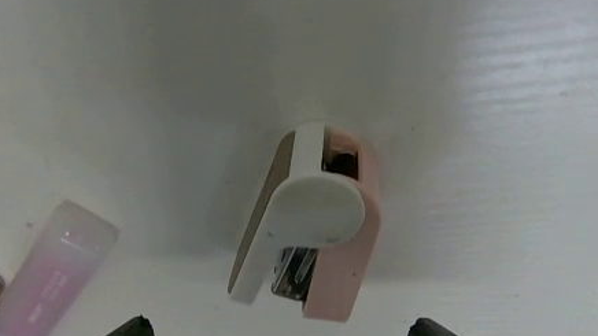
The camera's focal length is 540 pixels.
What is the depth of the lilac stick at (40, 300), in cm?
20.4
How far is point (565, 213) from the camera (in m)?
0.17
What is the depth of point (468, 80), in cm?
14.0
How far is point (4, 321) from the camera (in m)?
0.21
